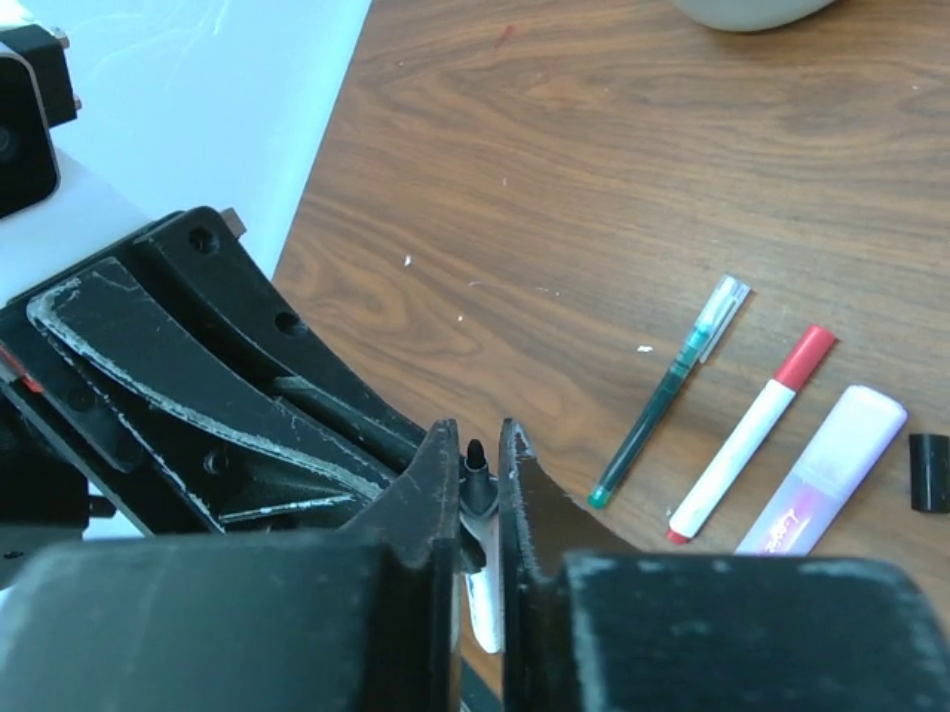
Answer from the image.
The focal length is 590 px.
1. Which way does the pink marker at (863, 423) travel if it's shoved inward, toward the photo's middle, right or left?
Left
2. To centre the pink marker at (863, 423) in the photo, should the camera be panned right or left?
Right
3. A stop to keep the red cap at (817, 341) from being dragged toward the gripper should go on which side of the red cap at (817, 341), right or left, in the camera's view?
Left
